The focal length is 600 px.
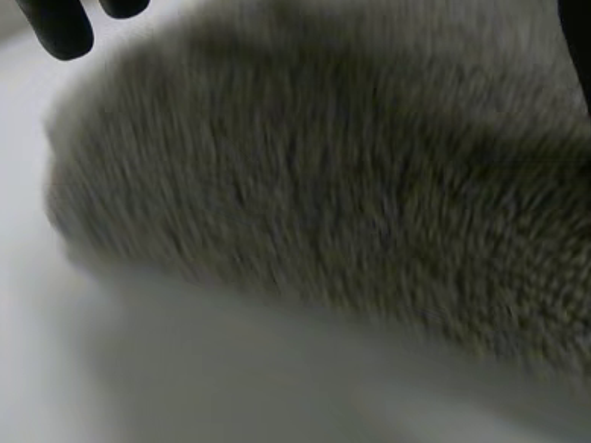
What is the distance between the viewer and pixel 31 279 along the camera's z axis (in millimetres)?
199

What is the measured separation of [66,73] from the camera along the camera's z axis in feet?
1.319

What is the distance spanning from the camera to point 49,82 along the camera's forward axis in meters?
0.395

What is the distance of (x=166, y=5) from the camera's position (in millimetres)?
495
